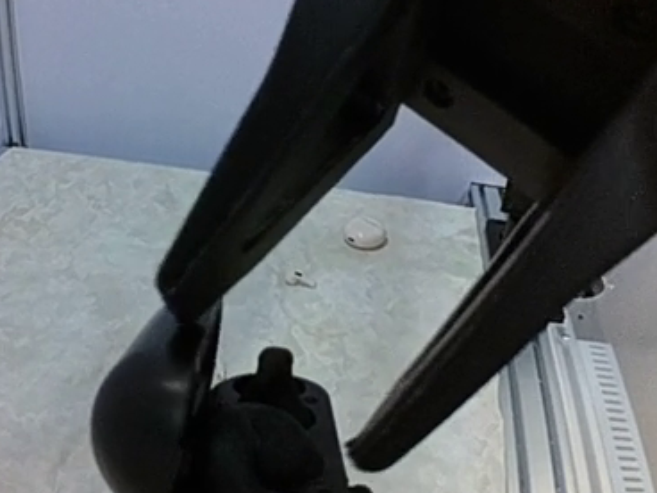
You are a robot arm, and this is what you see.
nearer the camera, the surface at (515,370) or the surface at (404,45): the surface at (404,45)
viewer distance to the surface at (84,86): 86.3 cm
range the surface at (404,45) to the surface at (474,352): 5.4 cm
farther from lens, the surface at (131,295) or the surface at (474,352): the surface at (131,295)
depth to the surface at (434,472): 43.4 cm
